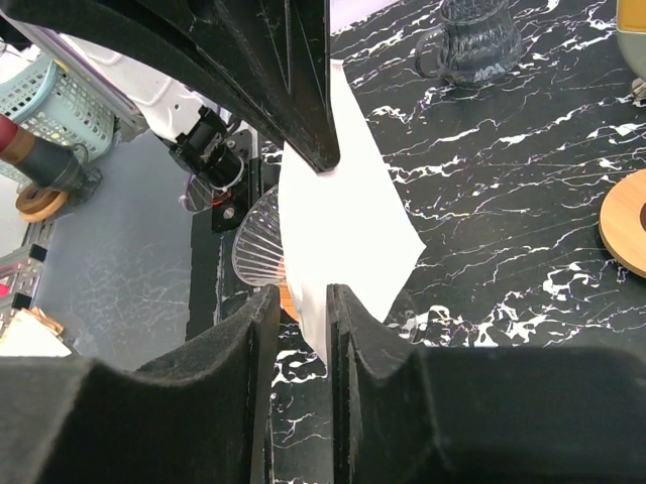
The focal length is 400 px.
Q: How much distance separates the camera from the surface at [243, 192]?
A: 61.8cm.
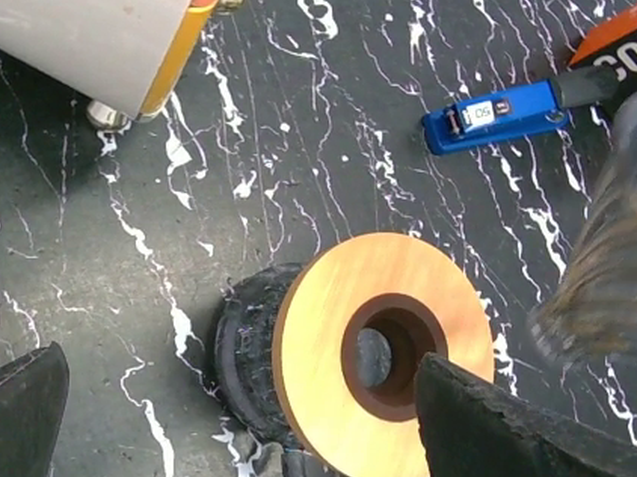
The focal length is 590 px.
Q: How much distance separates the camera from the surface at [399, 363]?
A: 30.7cm.
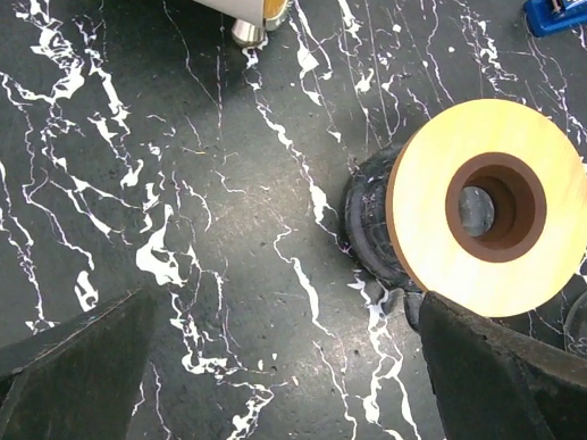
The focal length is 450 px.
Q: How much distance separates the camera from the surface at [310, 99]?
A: 34.6cm.
